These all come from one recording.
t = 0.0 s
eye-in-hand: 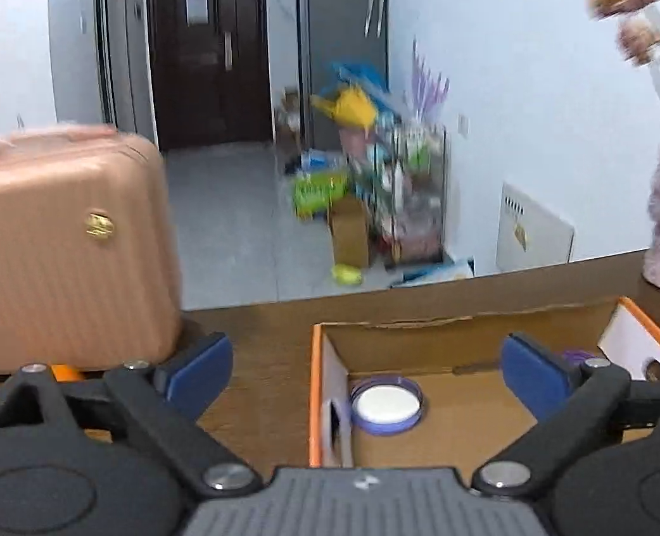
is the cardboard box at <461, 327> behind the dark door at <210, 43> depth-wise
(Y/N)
N
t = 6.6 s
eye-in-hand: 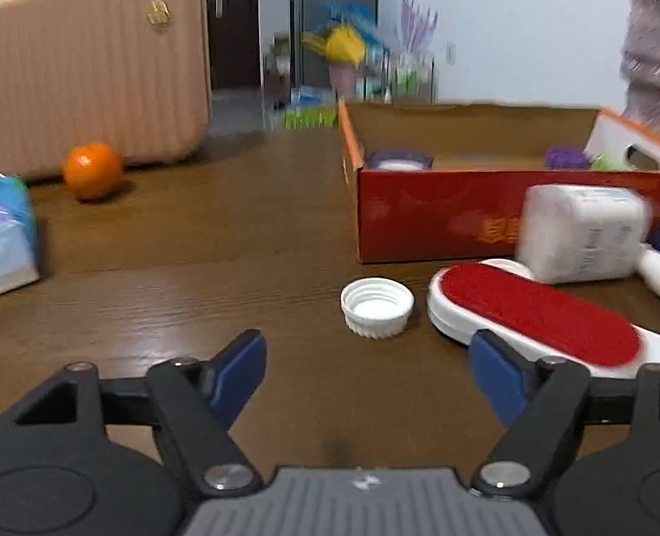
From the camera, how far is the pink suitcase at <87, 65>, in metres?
0.44 m
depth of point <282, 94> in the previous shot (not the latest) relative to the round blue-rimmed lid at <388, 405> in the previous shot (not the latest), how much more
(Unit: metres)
4.04 m
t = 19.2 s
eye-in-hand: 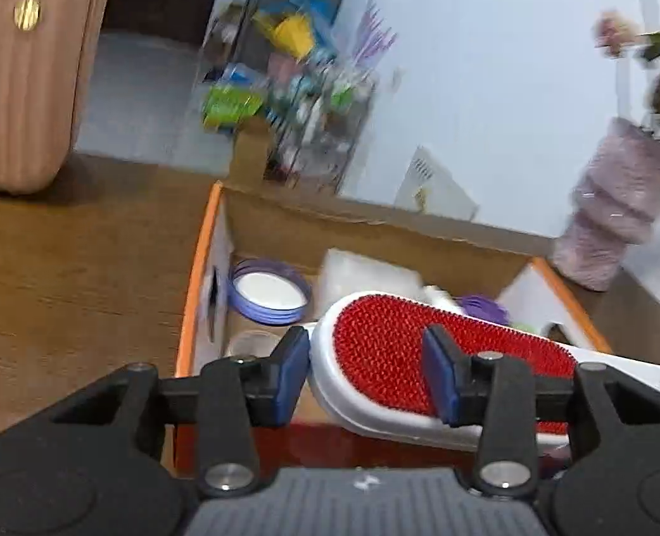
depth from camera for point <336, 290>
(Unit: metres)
0.37 m
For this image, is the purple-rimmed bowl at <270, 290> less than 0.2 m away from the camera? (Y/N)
N
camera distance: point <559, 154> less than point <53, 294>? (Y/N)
N
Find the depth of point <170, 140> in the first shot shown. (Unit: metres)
4.52 m
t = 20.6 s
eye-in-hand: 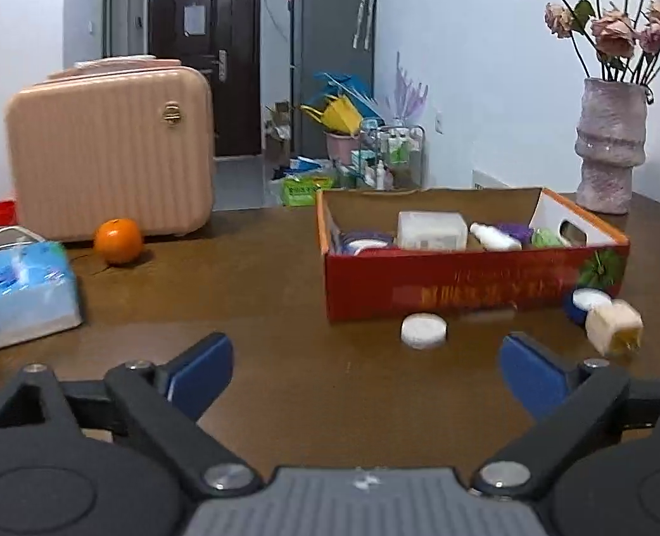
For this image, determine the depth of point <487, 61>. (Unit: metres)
1.56 m
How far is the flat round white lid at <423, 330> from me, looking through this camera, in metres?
0.42 m
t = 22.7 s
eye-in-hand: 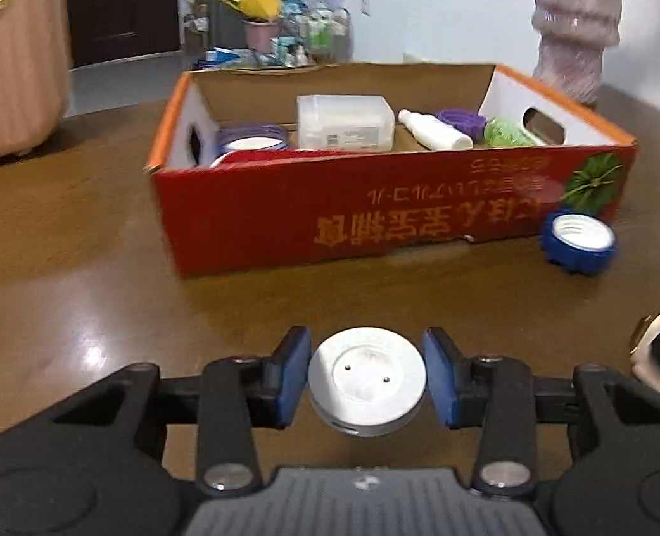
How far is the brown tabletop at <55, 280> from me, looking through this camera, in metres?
0.28 m
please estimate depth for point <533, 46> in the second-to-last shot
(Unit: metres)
1.25 m
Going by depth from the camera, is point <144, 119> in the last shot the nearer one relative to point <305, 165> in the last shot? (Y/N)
N
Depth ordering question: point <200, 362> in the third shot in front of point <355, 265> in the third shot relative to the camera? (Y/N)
Y
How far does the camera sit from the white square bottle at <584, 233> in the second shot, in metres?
0.27 m
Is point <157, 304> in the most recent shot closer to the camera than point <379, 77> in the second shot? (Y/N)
Y
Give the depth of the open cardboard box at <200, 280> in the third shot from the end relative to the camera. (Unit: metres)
0.28 m
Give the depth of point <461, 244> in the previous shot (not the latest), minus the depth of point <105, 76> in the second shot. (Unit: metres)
0.13 m
